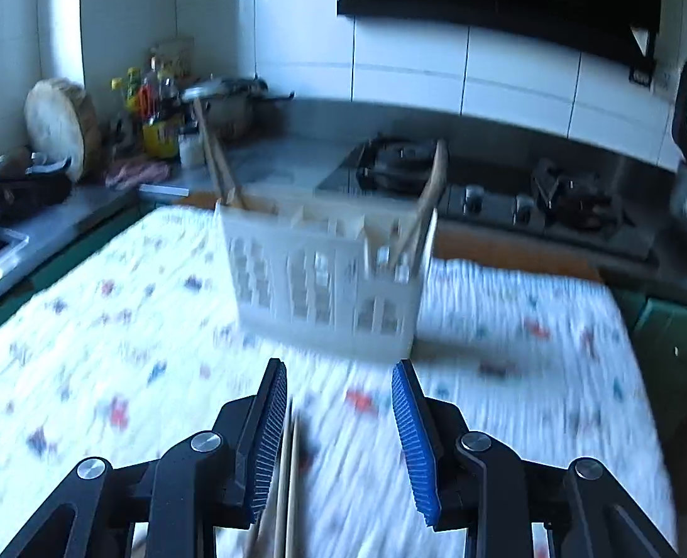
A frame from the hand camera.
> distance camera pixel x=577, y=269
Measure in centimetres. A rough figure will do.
About 55 cm.
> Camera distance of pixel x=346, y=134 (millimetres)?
I'd estimate 1116 mm.
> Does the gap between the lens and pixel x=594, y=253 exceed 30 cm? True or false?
True.
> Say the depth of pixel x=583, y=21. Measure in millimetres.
Somewhere near 694 mm.
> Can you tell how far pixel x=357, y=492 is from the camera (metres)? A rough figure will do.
Looks like 0.26 m.
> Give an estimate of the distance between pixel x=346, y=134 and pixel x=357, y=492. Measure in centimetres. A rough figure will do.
104 cm or so.
